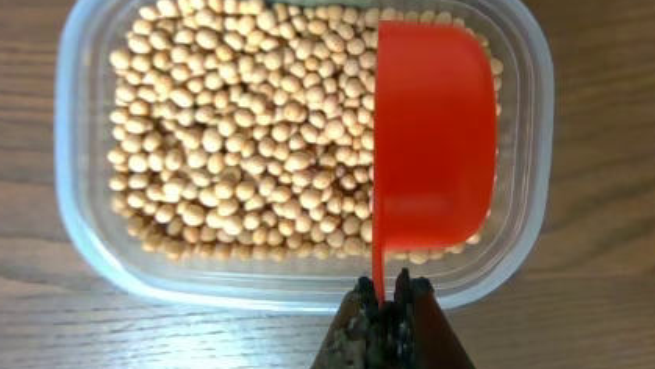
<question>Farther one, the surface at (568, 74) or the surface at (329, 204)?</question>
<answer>The surface at (568, 74)</answer>
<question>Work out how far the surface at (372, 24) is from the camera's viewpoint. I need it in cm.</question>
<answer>About 17.7 centimeters</answer>
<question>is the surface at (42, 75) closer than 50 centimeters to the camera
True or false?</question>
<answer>True</answer>
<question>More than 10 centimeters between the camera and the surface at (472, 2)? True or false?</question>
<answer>True</answer>
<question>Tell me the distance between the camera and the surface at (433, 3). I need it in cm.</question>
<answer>About 17.0 centimeters</answer>
